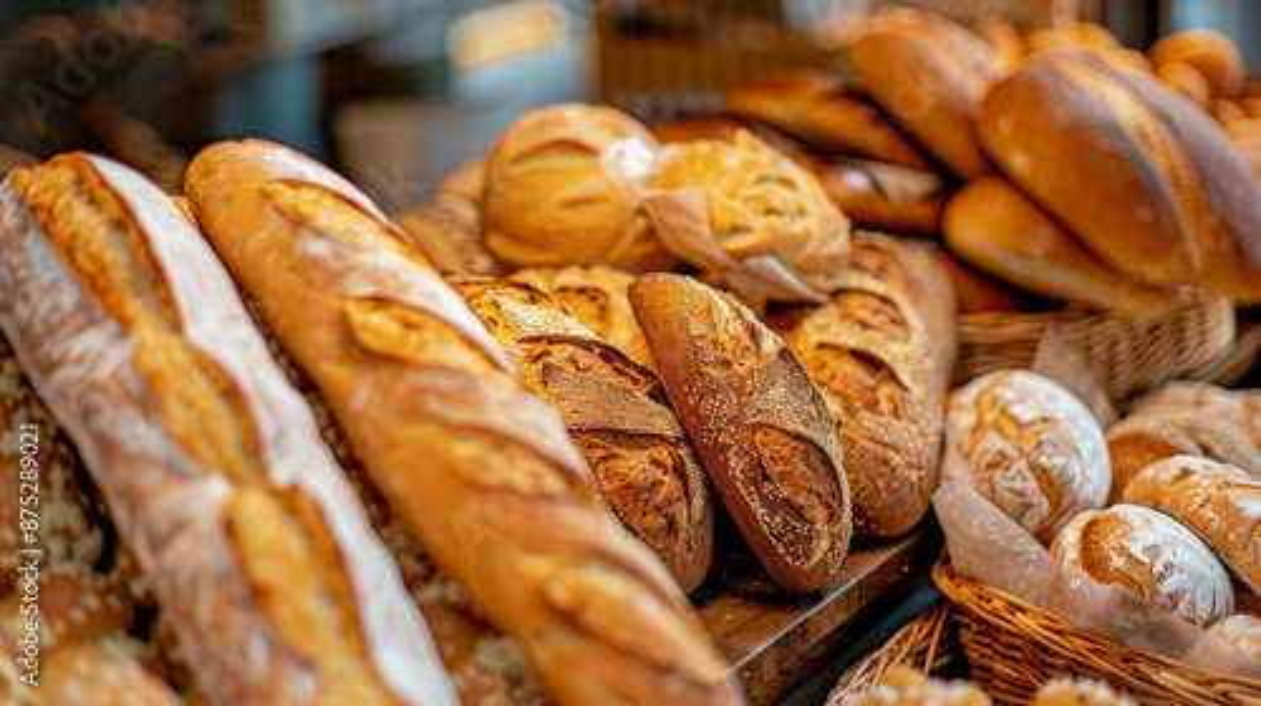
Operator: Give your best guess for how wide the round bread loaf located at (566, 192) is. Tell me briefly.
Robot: 0.14 m
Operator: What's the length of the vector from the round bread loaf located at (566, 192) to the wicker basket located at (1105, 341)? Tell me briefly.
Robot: Estimated: 0.54 m.
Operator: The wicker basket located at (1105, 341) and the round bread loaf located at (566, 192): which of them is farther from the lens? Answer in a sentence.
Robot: The wicker basket is further away.
